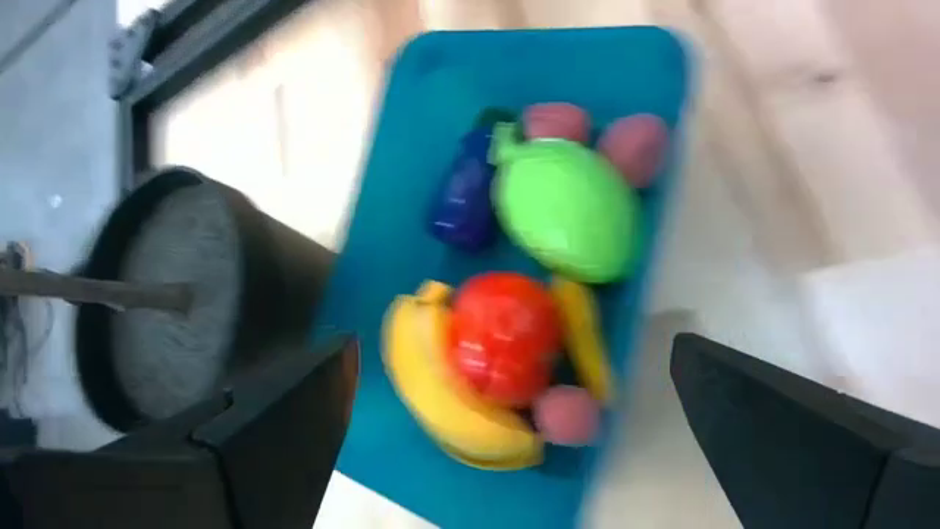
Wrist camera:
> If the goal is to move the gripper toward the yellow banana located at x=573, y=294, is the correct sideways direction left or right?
Right.
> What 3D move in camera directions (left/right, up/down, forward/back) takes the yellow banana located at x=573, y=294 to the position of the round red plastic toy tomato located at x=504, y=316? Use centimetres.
Left 3.0cm / down 0.9cm / back 0.7cm.
